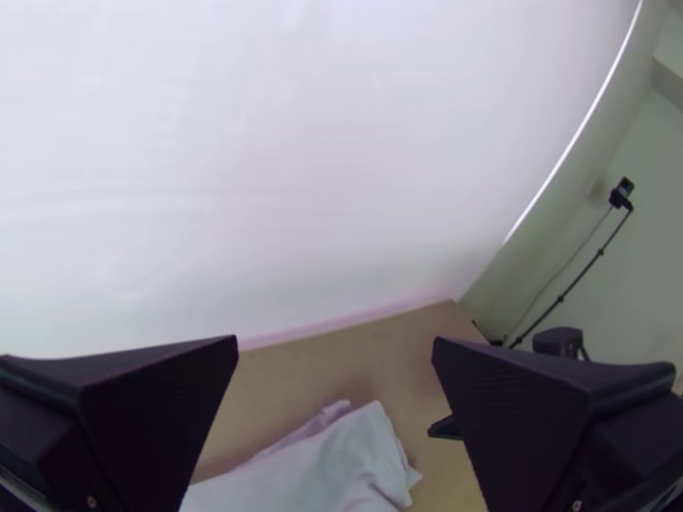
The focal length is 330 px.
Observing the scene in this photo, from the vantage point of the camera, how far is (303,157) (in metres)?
0.337

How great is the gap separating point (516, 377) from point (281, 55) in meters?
0.283

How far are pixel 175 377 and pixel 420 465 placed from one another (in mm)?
525

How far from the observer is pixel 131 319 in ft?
1.135

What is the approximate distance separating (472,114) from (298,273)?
356 mm

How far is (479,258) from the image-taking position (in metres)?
0.938

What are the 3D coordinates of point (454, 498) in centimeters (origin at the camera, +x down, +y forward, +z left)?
(40.3, 41.1, -19.1)

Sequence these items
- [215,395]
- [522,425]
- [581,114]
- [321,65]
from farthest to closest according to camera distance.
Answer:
1. [581,114]
2. [321,65]
3. [215,395]
4. [522,425]

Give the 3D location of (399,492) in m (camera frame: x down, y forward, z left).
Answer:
(0.351, 0.388, -0.088)

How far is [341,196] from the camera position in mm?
414

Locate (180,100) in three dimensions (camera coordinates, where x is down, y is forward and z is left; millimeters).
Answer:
(-128, 222, 130)

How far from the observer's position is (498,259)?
110.4 cm

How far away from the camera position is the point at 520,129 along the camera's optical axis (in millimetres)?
545

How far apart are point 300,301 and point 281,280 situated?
8.3 centimetres

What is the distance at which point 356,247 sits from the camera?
514 mm

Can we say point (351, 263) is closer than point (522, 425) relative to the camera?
No

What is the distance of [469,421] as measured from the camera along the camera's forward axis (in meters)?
0.078

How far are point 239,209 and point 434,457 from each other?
1.627 feet

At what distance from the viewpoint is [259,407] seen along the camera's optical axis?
1.413 feet

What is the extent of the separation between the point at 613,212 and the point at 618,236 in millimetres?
117

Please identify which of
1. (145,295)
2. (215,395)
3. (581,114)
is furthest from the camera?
(581,114)

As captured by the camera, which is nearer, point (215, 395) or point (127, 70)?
point (215, 395)

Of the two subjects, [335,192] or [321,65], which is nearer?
[321,65]
